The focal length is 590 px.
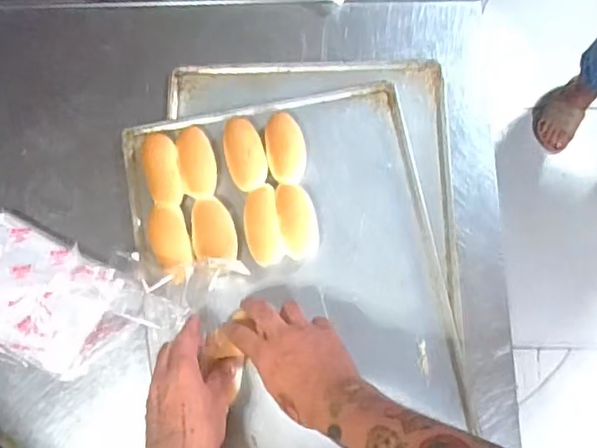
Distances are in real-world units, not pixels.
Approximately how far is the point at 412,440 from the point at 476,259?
27.4cm

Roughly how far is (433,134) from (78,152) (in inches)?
16.30

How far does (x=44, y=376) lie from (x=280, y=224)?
304 mm

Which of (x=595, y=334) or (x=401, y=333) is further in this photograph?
(x=595, y=334)

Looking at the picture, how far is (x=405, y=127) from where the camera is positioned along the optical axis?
0.677m

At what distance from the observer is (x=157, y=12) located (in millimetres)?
700

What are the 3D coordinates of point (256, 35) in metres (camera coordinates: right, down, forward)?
(-0.051, -0.229, 0.715)

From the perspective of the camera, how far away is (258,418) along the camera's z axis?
61.7 centimetres

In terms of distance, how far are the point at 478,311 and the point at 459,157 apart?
0.571ft

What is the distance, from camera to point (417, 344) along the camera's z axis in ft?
2.060

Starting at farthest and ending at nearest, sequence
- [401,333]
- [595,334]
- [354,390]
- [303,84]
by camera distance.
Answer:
[595,334] > [303,84] > [401,333] > [354,390]

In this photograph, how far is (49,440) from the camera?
0.629 m

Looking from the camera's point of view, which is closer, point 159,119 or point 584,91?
point 159,119

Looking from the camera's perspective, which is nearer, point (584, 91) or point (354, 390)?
point (354, 390)

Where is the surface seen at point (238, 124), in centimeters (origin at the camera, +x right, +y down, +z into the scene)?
(-6.7, -11.2, 65.6)

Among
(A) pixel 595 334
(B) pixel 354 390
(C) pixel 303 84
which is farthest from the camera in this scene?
(A) pixel 595 334

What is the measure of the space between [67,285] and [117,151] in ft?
0.554

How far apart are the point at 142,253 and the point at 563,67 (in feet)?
3.837

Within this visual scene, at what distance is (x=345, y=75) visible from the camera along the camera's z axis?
0.696 m

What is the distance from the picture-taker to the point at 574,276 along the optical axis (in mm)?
1347

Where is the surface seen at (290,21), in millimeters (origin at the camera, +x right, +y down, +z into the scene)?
(-9, -245, 708)

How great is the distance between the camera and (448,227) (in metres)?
0.654

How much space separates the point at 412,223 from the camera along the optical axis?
65.4cm
